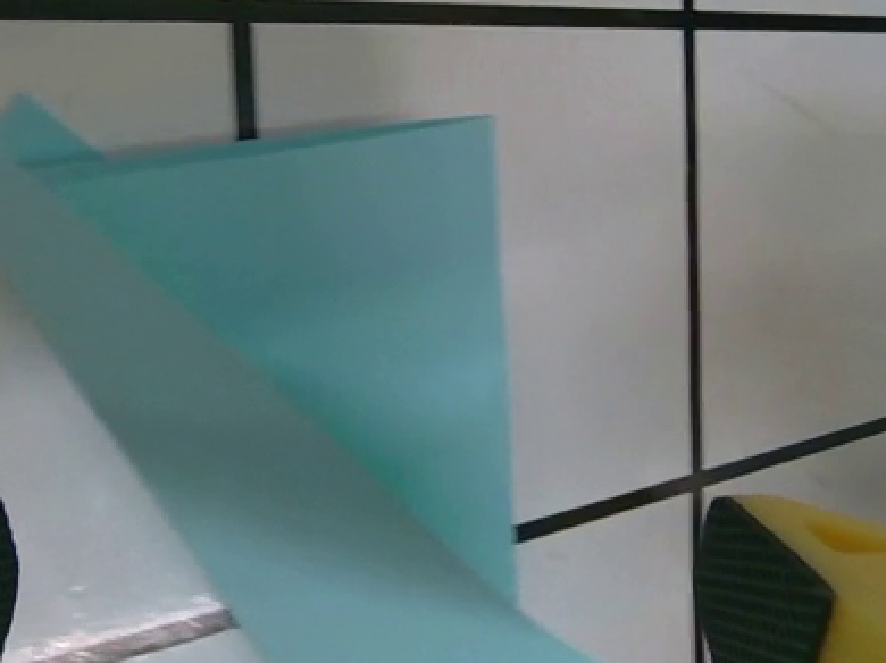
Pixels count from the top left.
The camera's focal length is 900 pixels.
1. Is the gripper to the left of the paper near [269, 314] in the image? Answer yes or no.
no
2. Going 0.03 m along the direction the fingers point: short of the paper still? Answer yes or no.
yes
